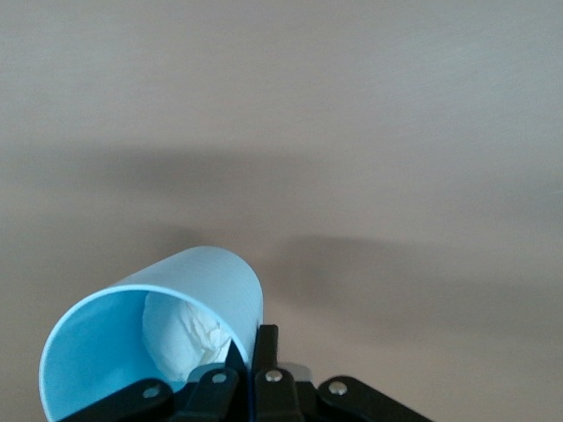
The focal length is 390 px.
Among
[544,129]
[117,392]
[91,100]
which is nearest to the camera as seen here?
[117,392]

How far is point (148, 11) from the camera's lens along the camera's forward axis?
0.246 metres

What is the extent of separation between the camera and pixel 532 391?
0.920ft

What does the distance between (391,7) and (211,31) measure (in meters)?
0.113

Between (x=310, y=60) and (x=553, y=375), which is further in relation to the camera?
(x=553, y=375)

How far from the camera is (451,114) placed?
242mm

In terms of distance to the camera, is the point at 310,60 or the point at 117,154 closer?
the point at 310,60

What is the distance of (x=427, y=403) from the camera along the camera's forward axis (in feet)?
0.954

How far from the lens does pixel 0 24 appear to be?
25.7 cm

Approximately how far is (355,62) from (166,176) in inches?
5.81

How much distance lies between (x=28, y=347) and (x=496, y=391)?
0.362m

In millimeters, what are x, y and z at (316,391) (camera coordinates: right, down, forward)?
(10, 53, 114)

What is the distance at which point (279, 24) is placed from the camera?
0.788 feet

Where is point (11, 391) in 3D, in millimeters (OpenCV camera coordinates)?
(-225, 150, 324)

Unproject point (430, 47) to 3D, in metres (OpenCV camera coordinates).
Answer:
(0.091, -0.101, 0.235)

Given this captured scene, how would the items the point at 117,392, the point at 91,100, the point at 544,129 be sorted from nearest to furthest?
1. the point at 117,392
2. the point at 544,129
3. the point at 91,100

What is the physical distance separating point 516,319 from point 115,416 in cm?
26.8

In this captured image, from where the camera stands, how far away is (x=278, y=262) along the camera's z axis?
0.277 meters

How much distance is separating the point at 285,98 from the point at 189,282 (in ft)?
0.477

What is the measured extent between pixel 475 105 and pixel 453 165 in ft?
0.129

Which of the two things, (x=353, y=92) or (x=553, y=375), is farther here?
(x=553, y=375)

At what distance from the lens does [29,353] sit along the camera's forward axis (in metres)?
0.314

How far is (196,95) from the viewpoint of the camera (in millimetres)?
255
